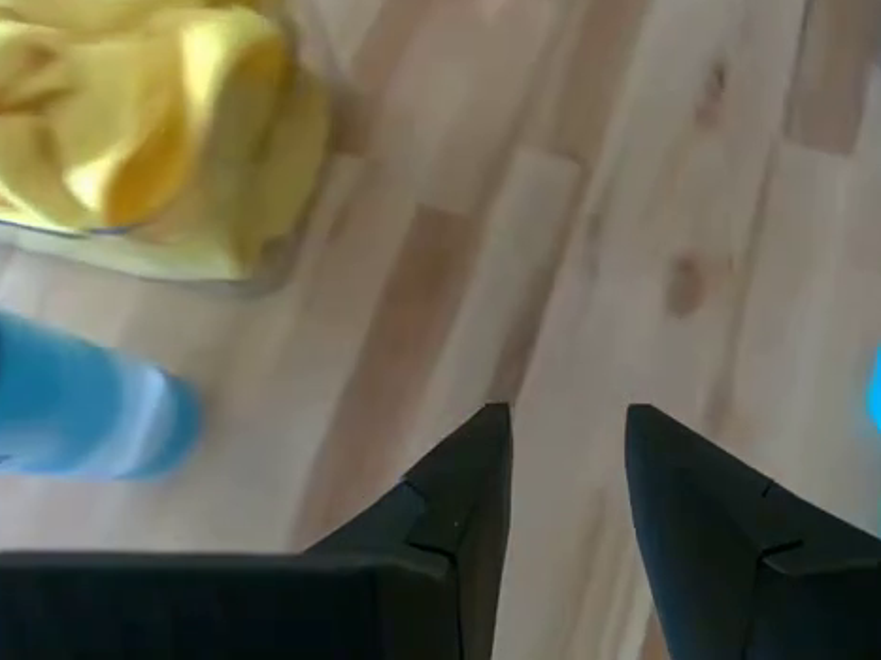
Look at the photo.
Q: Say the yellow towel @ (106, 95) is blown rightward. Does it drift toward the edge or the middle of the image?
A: the middle
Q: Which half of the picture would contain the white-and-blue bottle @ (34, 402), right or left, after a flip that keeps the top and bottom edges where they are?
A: right
